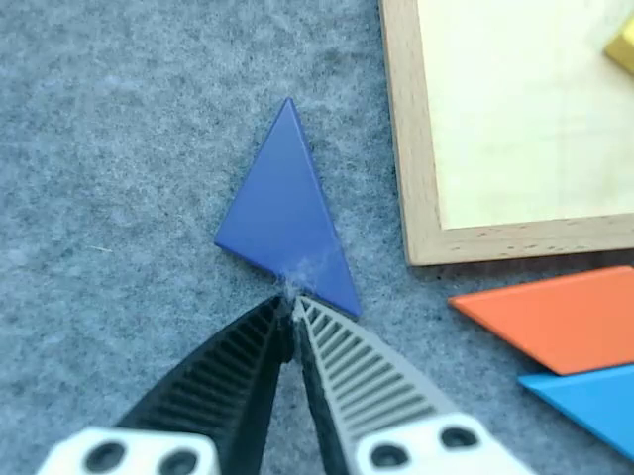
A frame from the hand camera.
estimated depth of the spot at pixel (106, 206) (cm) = 13.4
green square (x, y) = Green square not found
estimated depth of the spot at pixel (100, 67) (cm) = 13.7
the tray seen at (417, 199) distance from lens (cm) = 12.2
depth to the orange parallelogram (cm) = 11.3
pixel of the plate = Not in frame
